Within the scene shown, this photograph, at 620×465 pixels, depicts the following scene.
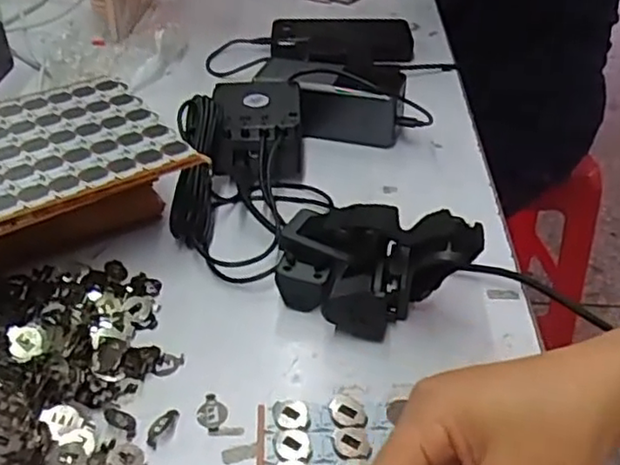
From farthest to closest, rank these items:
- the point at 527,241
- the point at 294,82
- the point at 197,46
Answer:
the point at 527,241, the point at 197,46, the point at 294,82

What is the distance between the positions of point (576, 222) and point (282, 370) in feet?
2.944

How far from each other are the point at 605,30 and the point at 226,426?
31.37 inches

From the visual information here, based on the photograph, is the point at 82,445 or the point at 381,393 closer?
the point at 82,445

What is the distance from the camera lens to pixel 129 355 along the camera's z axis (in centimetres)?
37.7

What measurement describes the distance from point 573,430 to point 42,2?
86.4 cm

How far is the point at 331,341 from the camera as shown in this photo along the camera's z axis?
0.393 metres

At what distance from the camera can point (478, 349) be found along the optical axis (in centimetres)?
39.0

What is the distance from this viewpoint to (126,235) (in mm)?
471

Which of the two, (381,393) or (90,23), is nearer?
(381,393)

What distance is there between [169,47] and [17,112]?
0.915 ft

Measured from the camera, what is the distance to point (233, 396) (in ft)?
1.184

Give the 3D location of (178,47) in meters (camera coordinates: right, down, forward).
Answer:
(-0.147, -0.207, 0.725)

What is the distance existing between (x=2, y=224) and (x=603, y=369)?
31.5 centimetres

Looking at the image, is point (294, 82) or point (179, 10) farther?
point (179, 10)

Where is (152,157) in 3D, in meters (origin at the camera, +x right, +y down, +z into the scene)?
(-0.101, -0.048, 0.416)

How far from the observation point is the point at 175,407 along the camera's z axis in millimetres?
354

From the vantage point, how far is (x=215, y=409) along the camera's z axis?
13.94 inches

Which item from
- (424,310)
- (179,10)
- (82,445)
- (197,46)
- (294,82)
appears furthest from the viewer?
(179,10)

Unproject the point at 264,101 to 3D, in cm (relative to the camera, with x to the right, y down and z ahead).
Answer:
(-3.6, -10.5, 51.8)

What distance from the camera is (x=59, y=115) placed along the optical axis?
46.7 cm

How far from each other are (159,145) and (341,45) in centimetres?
30.9

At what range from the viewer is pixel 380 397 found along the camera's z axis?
35.9 centimetres
